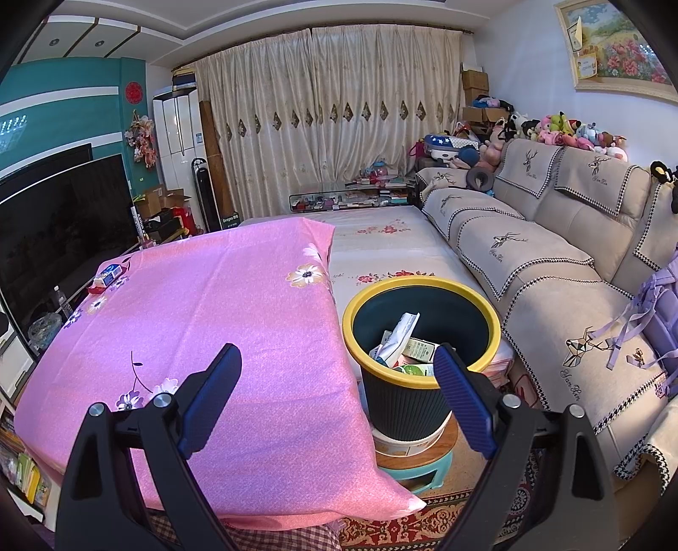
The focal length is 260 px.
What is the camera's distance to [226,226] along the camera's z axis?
266.7 centimetres

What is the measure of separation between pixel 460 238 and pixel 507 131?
1.363 m

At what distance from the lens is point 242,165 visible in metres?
2.703

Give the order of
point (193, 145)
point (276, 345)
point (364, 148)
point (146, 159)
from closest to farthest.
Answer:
1. point (276, 345)
2. point (146, 159)
3. point (193, 145)
4. point (364, 148)

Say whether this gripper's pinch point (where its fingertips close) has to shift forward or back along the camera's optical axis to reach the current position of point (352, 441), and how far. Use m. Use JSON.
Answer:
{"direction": "forward", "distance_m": 0.050}

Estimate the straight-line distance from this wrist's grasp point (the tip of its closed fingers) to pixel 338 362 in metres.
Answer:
0.136

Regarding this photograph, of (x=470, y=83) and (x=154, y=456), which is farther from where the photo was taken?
(x=470, y=83)

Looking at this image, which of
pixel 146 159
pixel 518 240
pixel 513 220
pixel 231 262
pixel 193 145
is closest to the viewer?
pixel 231 262

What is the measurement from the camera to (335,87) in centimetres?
226.7

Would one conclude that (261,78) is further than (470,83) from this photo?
Yes

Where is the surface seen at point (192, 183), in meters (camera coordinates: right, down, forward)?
(-1.513, -0.989, 2.314)

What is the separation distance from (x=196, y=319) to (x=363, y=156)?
2.797 metres

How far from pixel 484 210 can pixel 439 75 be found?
1.932 metres

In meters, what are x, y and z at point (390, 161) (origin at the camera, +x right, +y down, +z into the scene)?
(0.596, -1.298, 2.674)

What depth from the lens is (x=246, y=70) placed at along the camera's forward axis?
2.118 meters

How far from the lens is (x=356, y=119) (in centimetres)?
245.2

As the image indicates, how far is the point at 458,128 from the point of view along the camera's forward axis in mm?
2180

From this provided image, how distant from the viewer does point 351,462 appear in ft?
0.533

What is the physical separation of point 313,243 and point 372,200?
2164 mm

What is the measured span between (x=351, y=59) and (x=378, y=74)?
343 millimetres

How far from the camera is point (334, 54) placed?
2.038 meters

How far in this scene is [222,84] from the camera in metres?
2.186

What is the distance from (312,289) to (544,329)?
73.6 cm

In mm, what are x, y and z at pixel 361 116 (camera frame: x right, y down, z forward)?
(270, -1740, 2427)

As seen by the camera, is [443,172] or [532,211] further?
[443,172]

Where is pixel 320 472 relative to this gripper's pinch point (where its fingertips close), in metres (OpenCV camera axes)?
(-0.014, 0.110, 0.027)

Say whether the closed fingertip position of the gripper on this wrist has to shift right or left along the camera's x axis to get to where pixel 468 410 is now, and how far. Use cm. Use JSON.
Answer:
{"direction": "right", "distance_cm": 4.3}
